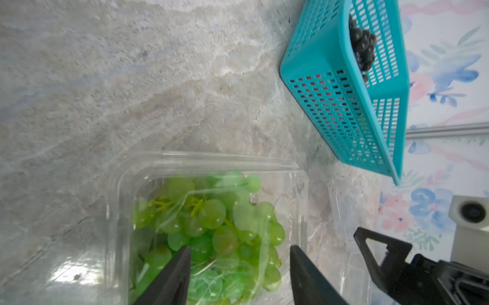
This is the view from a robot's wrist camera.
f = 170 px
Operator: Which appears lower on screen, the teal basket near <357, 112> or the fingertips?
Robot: the fingertips
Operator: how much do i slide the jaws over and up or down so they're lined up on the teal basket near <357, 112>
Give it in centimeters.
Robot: 15.7 centimetres right, 3.3 centimetres up
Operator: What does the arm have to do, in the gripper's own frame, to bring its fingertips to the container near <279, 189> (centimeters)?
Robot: 5.8 centimetres right, 7.4 centimetres down, 14.8 centimetres forward
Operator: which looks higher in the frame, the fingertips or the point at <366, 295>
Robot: the fingertips
